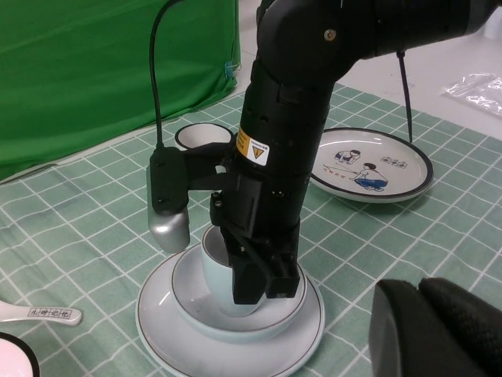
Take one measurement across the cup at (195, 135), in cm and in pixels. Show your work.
Actual size ≈ 7.3 cm
Endpoints: (175, 139), (228, 129)
Size in pixels = √((228 - 175)² + (139 - 129)²) = 54 px
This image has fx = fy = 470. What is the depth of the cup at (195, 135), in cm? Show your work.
Depth = focal length · actual size / size in pixels = 470 · 7.3 / 54 = 63.5 cm
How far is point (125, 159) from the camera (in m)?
0.70
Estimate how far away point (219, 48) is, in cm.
84.9
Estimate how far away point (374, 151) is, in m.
0.73
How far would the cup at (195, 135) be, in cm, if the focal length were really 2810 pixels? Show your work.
Depth = focal length · actual size / size in pixels = 2810 · 7.3 / 54 = 379.9 cm
